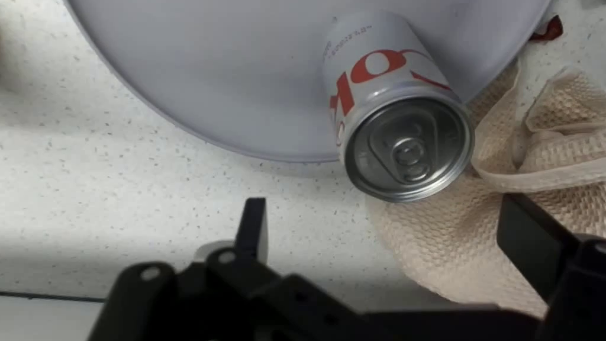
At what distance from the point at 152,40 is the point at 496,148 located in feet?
0.75

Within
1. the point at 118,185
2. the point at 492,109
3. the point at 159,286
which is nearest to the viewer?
the point at 159,286

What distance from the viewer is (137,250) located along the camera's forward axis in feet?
1.18

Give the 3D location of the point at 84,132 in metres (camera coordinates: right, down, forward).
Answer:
(-0.149, -0.026, 0.293)

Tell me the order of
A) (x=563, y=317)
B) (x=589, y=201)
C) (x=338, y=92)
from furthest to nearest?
(x=589, y=201)
(x=338, y=92)
(x=563, y=317)

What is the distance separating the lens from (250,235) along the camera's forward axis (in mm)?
130

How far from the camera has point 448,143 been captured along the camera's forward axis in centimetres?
17.9

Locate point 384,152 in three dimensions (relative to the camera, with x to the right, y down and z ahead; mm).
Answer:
(34, -8, 180)

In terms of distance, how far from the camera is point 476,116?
0.29m

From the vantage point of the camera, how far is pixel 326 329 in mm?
80

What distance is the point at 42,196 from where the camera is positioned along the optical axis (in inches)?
12.78

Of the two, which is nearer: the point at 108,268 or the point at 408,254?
the point at 408,254

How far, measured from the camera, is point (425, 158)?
18.2cm

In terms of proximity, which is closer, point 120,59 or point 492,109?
point 120,59

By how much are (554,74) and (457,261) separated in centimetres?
13.5

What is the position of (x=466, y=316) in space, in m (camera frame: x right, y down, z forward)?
(0.035, 0.031, 0.092)

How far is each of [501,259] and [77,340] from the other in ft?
1.11

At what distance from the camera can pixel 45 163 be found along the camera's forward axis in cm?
30.7

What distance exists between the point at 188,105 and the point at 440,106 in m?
0.16

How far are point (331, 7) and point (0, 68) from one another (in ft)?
0.67

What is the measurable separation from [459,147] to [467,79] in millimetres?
101

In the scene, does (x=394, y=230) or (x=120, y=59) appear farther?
(x=394, y=230)

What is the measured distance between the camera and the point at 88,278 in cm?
37.9
